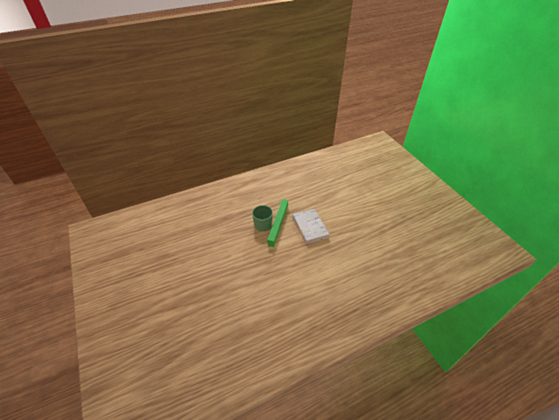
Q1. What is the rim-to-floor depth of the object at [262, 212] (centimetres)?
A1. 3.8

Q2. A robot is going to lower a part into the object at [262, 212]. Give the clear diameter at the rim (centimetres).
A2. 4.2

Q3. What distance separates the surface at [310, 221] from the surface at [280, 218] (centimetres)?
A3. 6.8

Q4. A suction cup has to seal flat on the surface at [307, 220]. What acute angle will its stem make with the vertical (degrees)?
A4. 0

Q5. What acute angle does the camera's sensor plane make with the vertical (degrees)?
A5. 47

